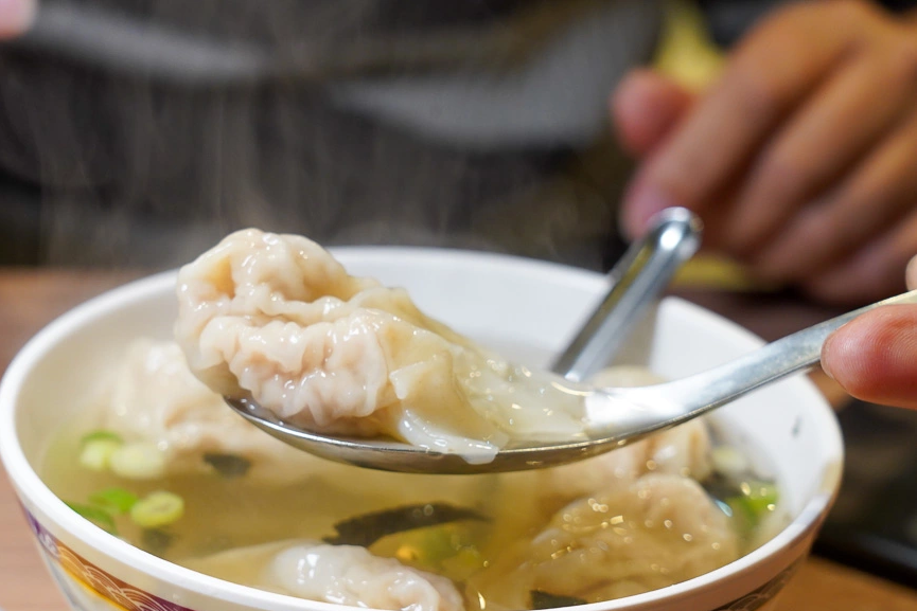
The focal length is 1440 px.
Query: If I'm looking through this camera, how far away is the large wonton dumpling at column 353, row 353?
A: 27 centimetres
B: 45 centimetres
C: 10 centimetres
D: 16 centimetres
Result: A: 27 centimetres
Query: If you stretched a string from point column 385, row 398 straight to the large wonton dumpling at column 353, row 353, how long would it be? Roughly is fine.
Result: 1 centimetre
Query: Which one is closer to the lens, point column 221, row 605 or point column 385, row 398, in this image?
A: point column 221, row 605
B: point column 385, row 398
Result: A: point column 221, row 605
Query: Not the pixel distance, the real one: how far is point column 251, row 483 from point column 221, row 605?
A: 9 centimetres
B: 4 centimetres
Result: A: 9 centimetres
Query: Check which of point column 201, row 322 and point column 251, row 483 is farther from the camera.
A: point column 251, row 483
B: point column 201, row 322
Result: A: point column 251, row 483
